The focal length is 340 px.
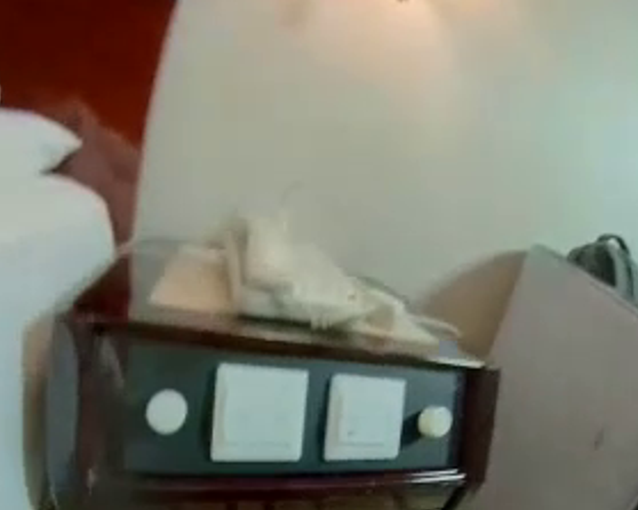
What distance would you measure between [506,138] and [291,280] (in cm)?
79.2

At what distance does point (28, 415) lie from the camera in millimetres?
253

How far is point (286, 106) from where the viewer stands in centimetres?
72.1

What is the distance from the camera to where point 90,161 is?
616mm

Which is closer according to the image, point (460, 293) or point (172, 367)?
point (172, 367)

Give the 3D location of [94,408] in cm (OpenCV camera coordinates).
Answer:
(-20.3, 12.2, 25.8)

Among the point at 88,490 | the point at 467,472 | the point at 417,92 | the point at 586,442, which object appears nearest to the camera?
the point at 88,490

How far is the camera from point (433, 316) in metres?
0.921

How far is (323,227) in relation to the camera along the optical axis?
31.06 inches

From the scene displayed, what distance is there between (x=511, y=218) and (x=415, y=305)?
0.374 metres

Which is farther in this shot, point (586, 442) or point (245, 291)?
point (586, 442)

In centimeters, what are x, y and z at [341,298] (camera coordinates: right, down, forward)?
(2.6, 4.8, 39.2)

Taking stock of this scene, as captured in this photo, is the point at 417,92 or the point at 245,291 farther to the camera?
the point at 417,92

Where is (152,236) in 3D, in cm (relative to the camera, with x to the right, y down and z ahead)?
(-33.7, -4.9, 69.4)

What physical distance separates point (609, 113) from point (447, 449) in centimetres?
121.8

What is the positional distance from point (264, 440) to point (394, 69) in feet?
2.556

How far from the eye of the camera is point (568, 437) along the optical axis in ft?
1.720

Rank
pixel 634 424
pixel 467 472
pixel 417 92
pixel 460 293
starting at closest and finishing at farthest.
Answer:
pixel 467 472 → pixel 634 424 → pixel 417 92 → pixel 460 293

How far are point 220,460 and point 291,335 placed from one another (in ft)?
0.465

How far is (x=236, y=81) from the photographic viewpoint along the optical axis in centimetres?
68.6

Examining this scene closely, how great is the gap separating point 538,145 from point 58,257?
1092 millimetres

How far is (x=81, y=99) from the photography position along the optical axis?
0.592 meters

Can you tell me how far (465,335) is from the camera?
3.184 ft
